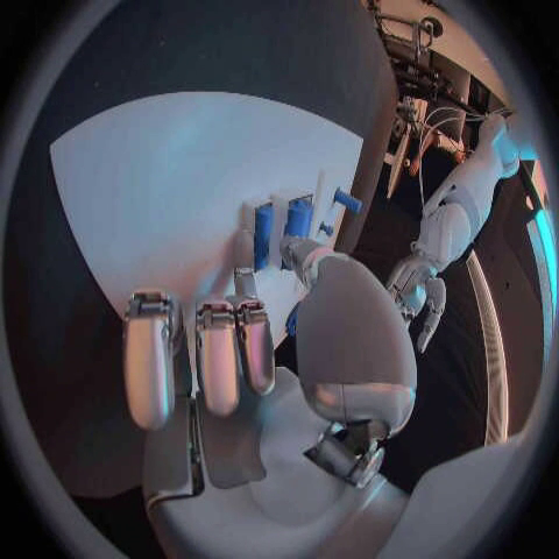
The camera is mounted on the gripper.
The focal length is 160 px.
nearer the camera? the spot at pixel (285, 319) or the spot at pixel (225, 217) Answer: the spot at pixel (225, 217)
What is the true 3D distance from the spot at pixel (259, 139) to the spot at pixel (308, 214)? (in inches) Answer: roughly 2.7 inches
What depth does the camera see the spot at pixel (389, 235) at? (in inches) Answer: roughly 53.6 inches
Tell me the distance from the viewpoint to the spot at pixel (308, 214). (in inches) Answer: roughly 5.5 inches
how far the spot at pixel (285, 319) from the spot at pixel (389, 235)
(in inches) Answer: roughly 63.6 inches
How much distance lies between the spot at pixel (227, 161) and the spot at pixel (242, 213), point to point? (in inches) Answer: roughly 1.5 inches
